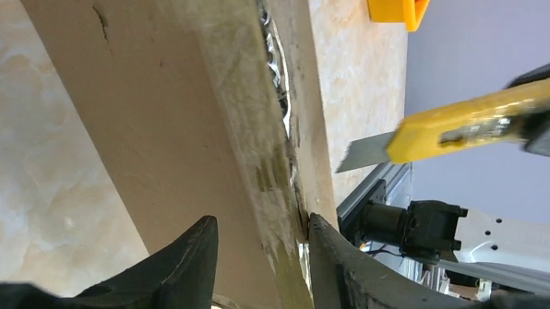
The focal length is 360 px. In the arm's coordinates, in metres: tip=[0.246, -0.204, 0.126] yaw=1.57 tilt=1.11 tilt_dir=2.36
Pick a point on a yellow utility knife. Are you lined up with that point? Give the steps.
Yellow utility knife: at (511, 114)
Going straight down, the gripper lands at: (254, 222)
Offset right in the image ~ 0.031 m
Offset up in the image ~ 0.044 m
Image right, in the arm's axes = (cos(yaw), sin(yaw)) = (cos(1.57), sin(1.57)) = (0.001, 1.000)
Image up, in the arm's axes = (-sin(yaw), cos(yaw)) = (-1.000, 0.001)
Move = offset right * image right + offset up * image up = 0.031 * (0.001, 1.000) + 0.044 * (-1.000, 0.001) = (-0.044, 0.031) m
Target = tip + move = (0.246, -0.204) + (-0.044, 0.031) = (0.202, -0.173) m
Length of the move = sqrt((-0.044)**2 + 0.031**2) = 0.054 m
Lined up (within 0.02 m)? 0.054 >= 0.02, so no
